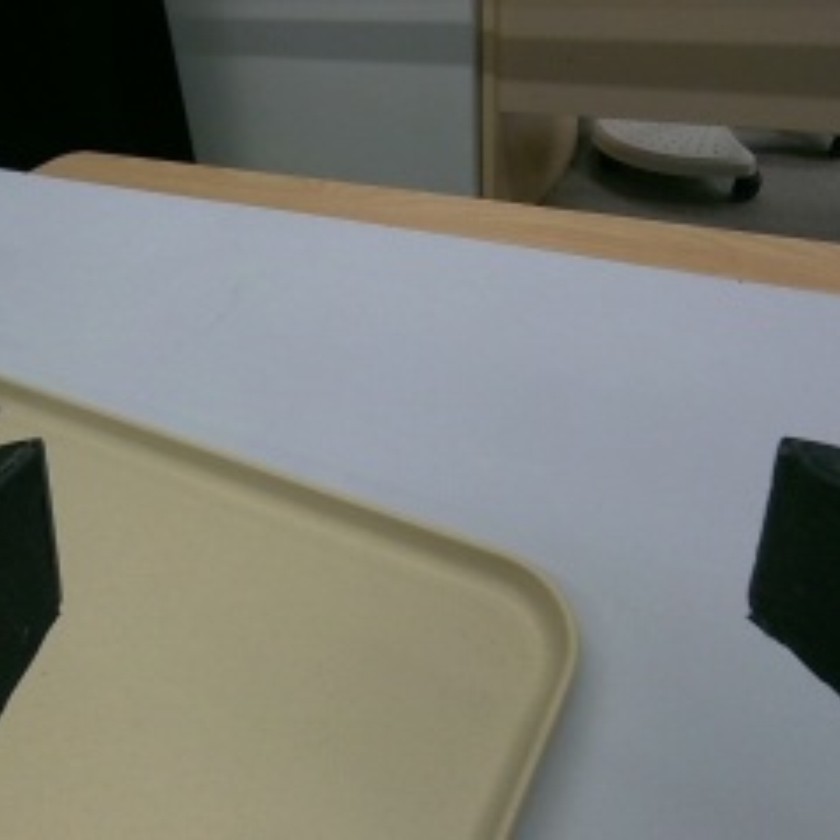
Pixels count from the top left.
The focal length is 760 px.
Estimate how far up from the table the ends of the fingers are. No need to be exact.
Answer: roughly 132 mm
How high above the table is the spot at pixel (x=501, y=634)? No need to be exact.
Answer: roughly 0 mm
